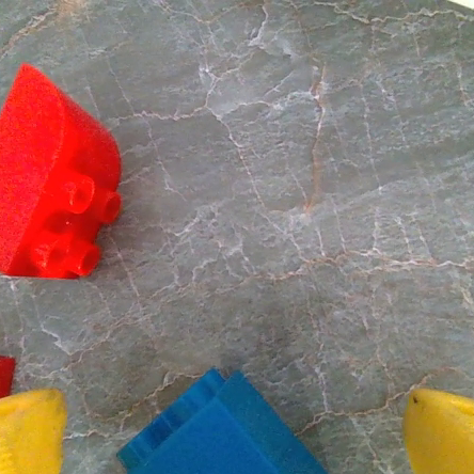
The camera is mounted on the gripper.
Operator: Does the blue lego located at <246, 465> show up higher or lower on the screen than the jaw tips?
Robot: Lower.
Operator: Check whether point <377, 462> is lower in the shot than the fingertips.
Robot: Yes.
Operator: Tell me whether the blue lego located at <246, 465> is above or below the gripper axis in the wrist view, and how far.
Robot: 0.001 m down.
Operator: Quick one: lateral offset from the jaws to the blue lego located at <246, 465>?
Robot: 0.002 m right.
